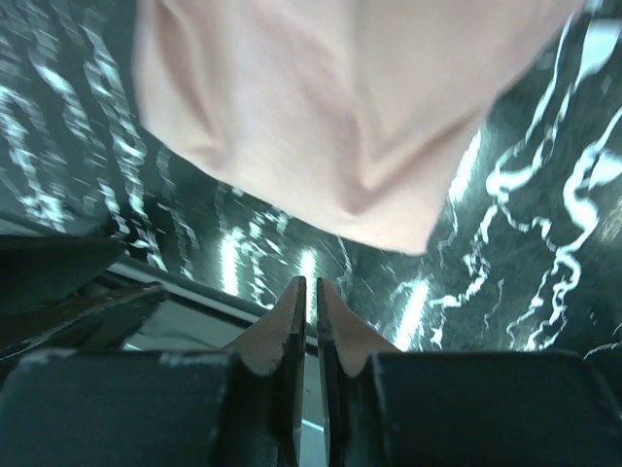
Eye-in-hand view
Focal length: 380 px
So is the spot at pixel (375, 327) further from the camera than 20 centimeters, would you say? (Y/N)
Y
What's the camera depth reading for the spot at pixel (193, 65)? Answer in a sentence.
The photo places the spot at pixel (193, 65) at a depth of 22.3 centimeters.
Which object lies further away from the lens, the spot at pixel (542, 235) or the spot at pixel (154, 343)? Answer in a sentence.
Between the spot at pixel (542, 235) and the spot at pixel (154, 343), the more distant from the lens is the spot at pixel (154, 343).
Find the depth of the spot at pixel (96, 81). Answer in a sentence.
The distance from the camera to the spot at pixel (96, 81) is 29.1 centimeters.
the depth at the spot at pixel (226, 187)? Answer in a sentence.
The range from the camera to the spot at pixel (226, 187) is 30.1 centimeters.
